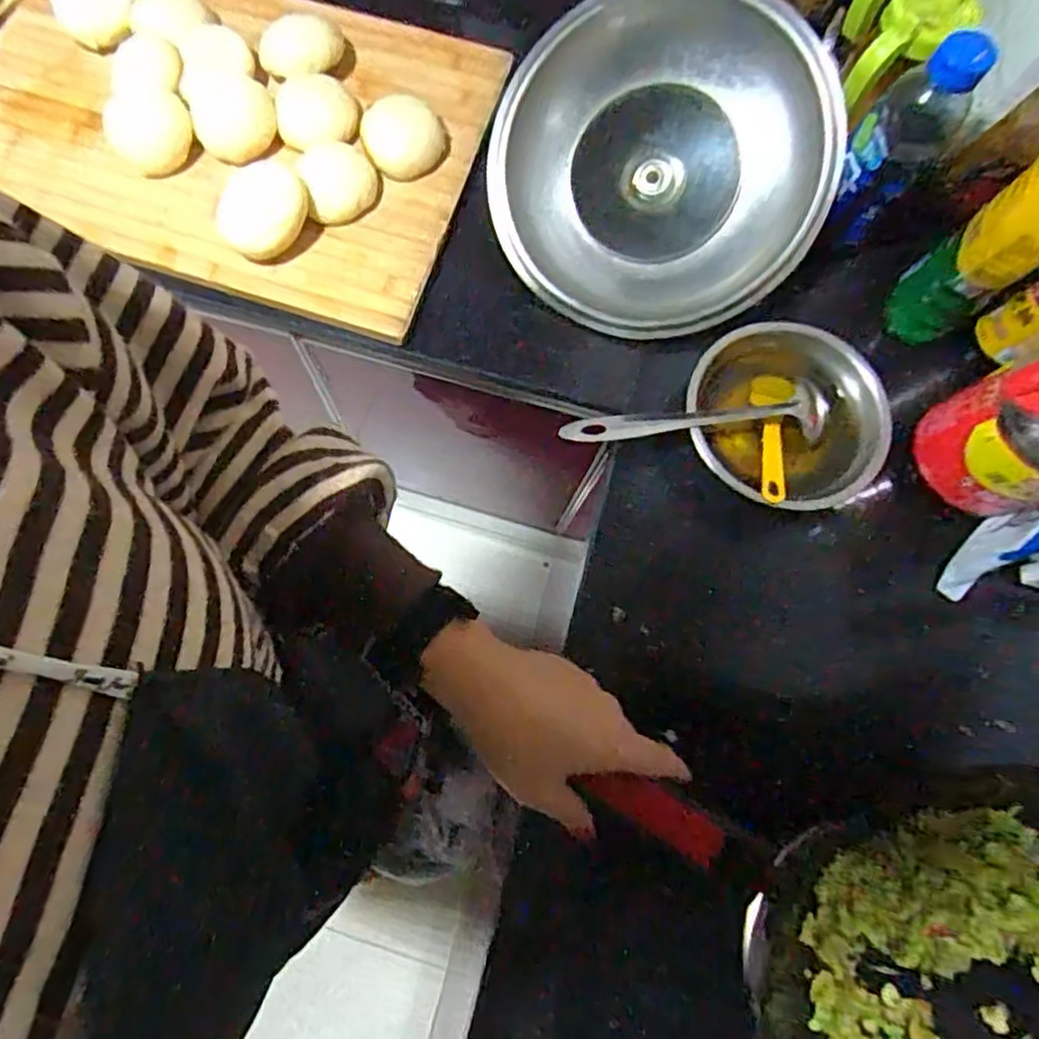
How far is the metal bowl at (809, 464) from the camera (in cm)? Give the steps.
Edges: (685, 411), (892, 411)
True size ≈ 18.0 cm
Apparent size = 892 − 685 = 207 px
Focal length ≈ 680 px
Depth = focal length × true size ÷ apparent size = 680 × 18.0 ÷ 207 = 59.1 cm
